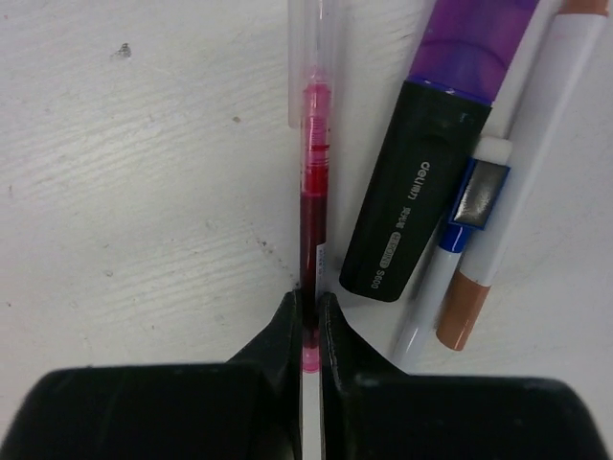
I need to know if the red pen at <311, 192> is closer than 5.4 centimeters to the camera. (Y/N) N
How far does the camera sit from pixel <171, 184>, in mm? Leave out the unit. 135
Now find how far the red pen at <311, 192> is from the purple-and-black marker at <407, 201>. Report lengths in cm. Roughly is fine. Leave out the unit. 3
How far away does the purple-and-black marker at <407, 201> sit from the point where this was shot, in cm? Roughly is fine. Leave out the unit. 12
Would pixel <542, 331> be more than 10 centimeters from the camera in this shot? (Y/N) Y
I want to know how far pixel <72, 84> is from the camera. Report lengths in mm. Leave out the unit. 123
